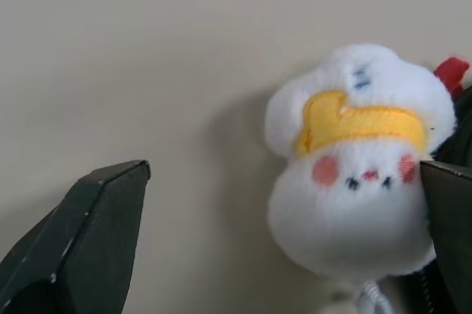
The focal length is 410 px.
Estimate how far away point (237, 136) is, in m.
0.129
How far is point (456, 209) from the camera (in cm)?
8.4
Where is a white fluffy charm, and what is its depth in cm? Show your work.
Location: (355, 123)
Opposite edges: (334, 278), (374, 45)
Size in the image = √((374 - 334)² + (278 - 45)²) = 236 px
Physical size ≈ 6.4 cm
Depth = focal length × physical size / size in the image = 410 × 6.4 / 236 = 11.1 cm
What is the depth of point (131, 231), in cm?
8.9
